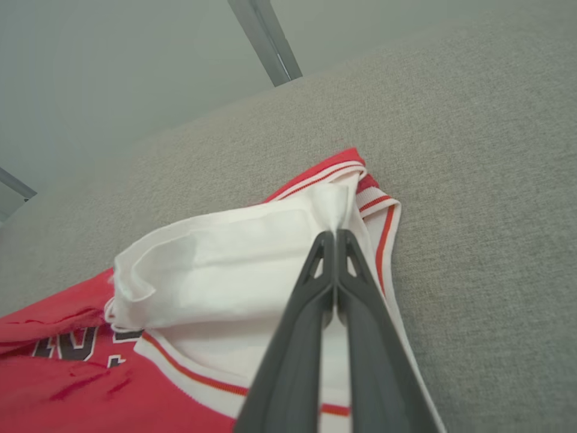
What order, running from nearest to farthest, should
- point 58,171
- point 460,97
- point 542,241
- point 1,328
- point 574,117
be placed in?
point 542,241 < point 574,117 < point 460,97 < point 1,328 < point 58,171

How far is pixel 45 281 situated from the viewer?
0.317 meters

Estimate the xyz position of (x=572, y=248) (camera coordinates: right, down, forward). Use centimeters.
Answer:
(12.9, 1.5, 11.8)

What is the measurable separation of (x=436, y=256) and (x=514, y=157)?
79mm

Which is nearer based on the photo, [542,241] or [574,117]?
[542,241]

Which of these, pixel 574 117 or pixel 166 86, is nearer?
pixel 574 117

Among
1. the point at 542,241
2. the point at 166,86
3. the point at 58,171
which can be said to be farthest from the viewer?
the point at 58,171

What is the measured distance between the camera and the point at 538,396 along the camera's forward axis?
3.89 inches

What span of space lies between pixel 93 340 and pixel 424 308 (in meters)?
0.222

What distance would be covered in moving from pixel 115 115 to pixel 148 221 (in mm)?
681

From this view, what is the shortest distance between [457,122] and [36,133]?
43.58 inches

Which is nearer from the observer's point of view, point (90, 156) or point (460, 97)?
point (460, 97)

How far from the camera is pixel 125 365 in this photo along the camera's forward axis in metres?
0.191

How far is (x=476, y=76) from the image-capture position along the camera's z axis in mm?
214

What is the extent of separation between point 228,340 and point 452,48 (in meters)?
0.304

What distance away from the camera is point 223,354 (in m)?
0.152

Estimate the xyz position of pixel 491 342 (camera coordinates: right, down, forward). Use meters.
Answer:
(0.086, 0.054, 0.115)

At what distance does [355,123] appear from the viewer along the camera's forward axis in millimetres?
241

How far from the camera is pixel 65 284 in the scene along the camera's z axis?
0.292 metres

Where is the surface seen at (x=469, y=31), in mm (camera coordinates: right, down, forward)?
(177, -182, 266)

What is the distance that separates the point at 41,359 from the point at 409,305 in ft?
0.869

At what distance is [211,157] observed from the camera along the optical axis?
31.5 cm

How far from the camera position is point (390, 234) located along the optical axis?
16.1 centimetres
